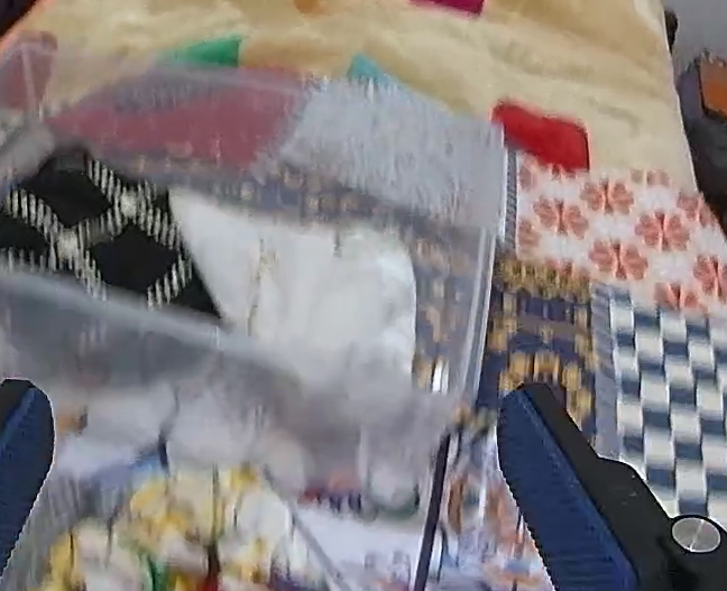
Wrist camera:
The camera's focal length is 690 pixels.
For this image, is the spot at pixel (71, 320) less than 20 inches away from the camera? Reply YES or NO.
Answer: YES
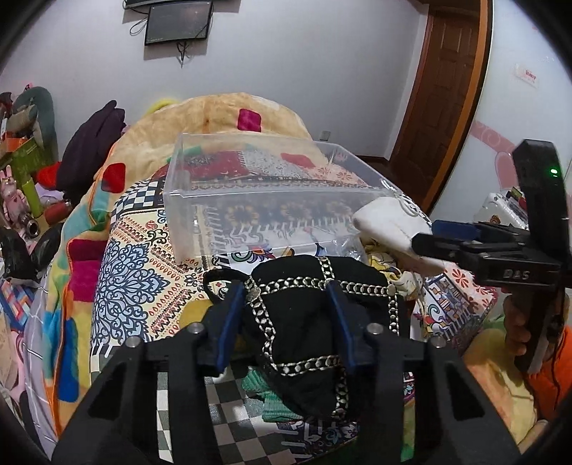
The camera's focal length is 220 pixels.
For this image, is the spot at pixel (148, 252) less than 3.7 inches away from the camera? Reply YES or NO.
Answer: NO
